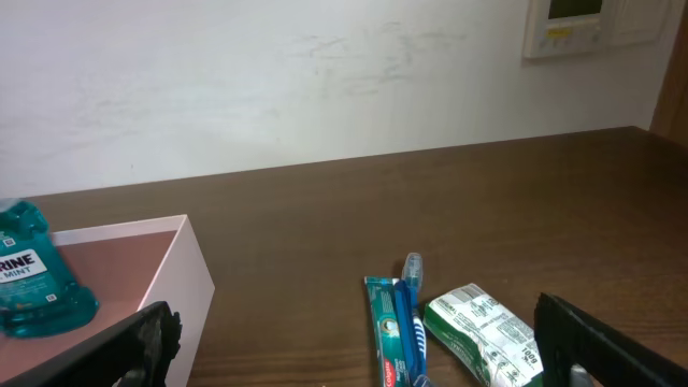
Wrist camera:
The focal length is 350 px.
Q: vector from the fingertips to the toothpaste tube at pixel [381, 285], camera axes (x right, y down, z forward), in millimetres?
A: (38, 52, 233)
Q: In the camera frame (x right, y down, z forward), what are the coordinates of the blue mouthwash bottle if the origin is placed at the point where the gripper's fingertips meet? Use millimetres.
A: (-262, 67, 215)
